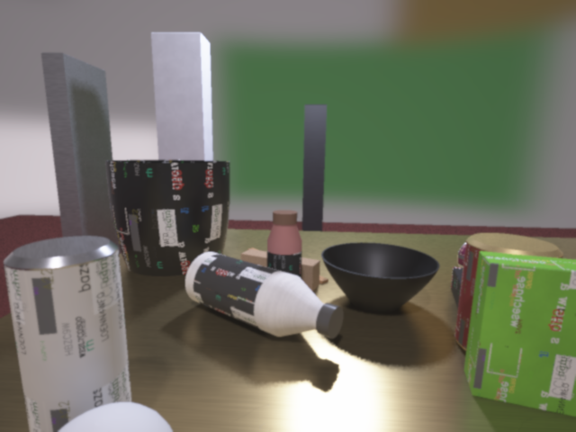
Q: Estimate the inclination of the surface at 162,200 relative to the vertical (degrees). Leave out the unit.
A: 2
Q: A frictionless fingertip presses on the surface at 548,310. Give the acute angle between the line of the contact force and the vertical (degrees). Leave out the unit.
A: 90
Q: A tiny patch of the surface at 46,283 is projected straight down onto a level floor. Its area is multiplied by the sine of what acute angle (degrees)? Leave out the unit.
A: 0
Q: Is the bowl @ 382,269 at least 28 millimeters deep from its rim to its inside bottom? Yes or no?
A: Yes.
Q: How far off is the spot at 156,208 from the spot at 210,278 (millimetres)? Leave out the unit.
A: 161
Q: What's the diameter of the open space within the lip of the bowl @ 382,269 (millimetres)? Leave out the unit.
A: 139
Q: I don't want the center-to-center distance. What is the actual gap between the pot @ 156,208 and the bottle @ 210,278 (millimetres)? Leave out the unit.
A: 86
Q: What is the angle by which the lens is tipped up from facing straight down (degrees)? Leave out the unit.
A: 79
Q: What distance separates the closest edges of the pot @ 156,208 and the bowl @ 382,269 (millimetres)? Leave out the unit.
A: 183
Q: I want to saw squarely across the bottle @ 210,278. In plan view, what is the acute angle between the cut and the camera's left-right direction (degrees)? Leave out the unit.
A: 54
